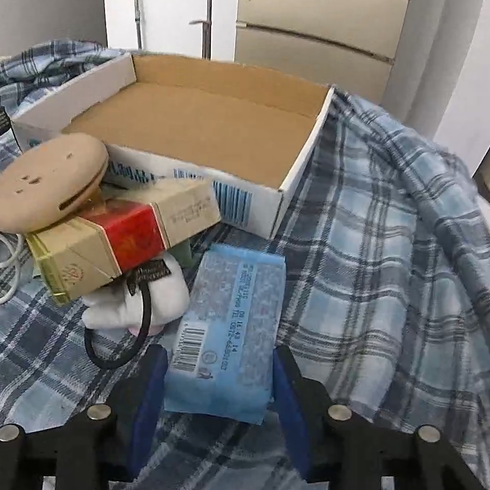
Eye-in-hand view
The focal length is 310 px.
Q1. To line the light blue tissue pack at pixel (220, 370) up horizontally with the white plush toy at pixel (112, 306) in the image, which way should it not slide, right or left? Answer in JSON.
A1. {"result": "right"}

Q2. If this image were rotated a full 360 degrees, on which side of the light blue tissue pack at pixel (220, 370) would the white plush toy at pixel (112, 306) be, left or right? Answer in JSON.
A2. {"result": "left"}

